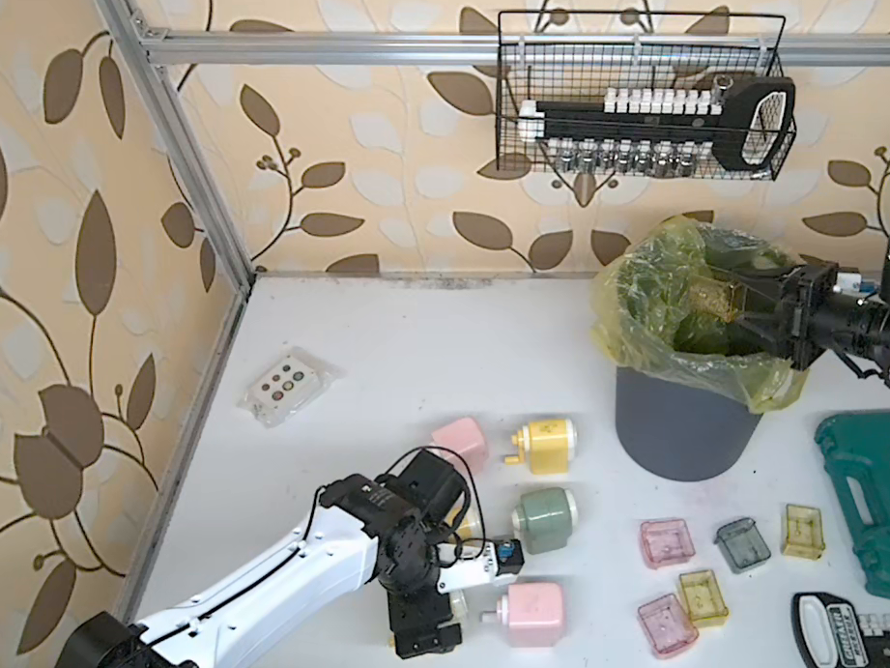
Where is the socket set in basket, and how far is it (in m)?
(748, 124), 0.850 m
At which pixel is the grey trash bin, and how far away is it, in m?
(671, 432), 1.009 m
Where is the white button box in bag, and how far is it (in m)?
(291, 379), 1.051 m
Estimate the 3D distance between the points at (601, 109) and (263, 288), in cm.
70.1
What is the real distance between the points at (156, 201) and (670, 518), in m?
0.86
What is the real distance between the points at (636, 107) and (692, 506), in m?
0.52
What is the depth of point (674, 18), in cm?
91.8
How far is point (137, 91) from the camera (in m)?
0.96
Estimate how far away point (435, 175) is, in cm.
110.1
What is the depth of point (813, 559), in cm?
90.9
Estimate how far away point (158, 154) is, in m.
1.03
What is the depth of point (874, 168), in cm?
109.4
